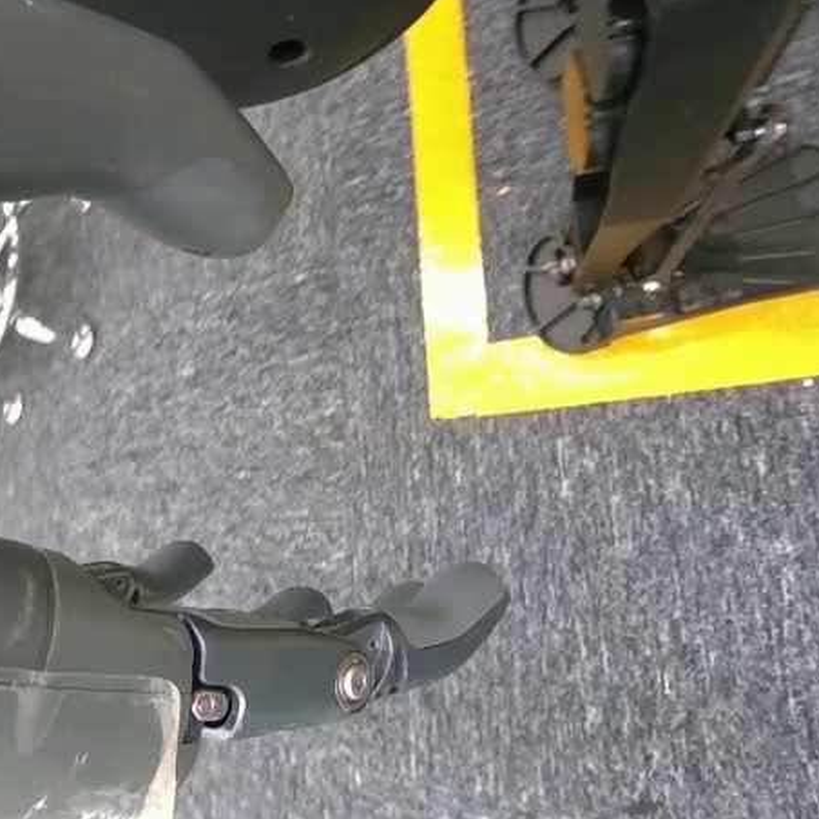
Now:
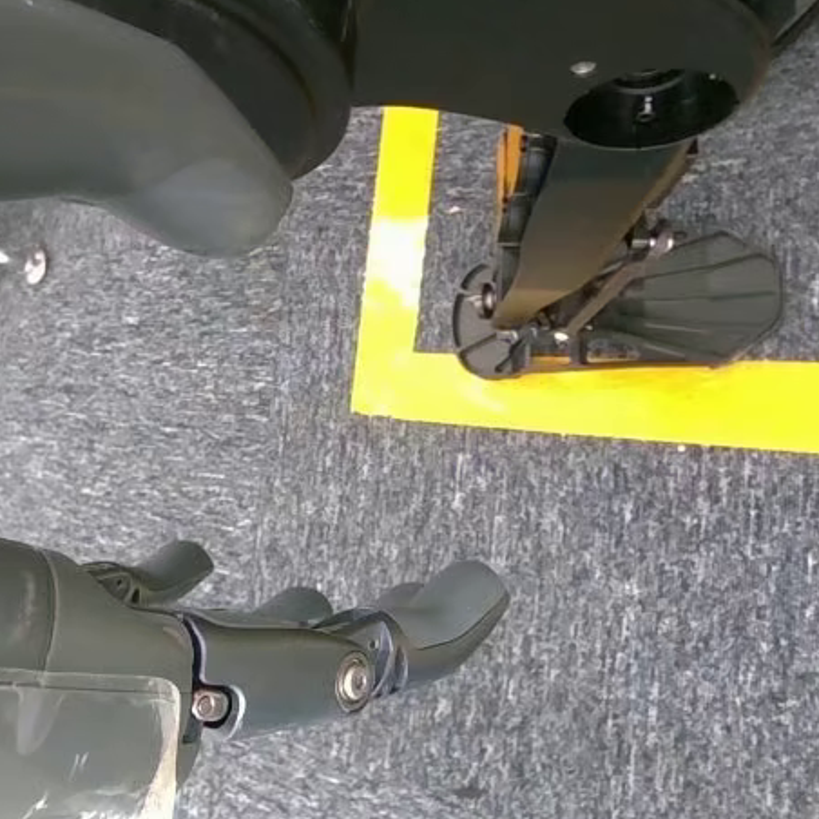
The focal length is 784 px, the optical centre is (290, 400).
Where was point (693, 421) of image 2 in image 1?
[815, 350]
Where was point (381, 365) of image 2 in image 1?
[455, 364]
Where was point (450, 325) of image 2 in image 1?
[522, 307]
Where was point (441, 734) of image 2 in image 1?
[596, 747]
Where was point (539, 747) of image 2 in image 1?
[713, 743]
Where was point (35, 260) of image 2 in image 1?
[81, 333]
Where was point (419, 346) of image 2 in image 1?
[493, 336]
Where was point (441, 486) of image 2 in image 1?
[544, 477]
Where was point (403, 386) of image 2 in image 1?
[483, 381]
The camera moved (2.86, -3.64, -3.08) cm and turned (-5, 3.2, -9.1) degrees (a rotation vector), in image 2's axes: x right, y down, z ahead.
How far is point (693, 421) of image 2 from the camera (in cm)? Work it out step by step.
In image 1: (815, 350)
Lens distortion: small
With the camera's turn undone = (815, 350) rotated by (5, -3.2, 9.1) degrees = (763, 362)
Shift in x = 763 - 693 = 70 px
Pixels from centre = 763 - 290 = 473 px
Depth = (focal length × move right - pixels from centre × move ahead) / shift = (784 × 2.86 - 473 × (-3.08)) / 70 = (2242.24 - (-1456.84)) / 70 = 3699.08 / 70 = 52.8 cm
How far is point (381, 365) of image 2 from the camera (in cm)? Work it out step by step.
In image 1: (455, 364)
Lens distortion: small
With the camera's turn undone = (455, 364) rotated by (5, -3.2, 9.1) degrees = (420, 319)
Shift in y = 319 - 365 = -46 px
Pixels from centre = 319 - 400 = -81 px
Depth = (focal length × move down - pixels from centre × move ahead) / shift = (784 × (-3.64) - (-81) × (-3.08)) / (-46) = (-2853.76 - 249.48) / (-46) = -3103.24 / (-46) = 67.5 cm
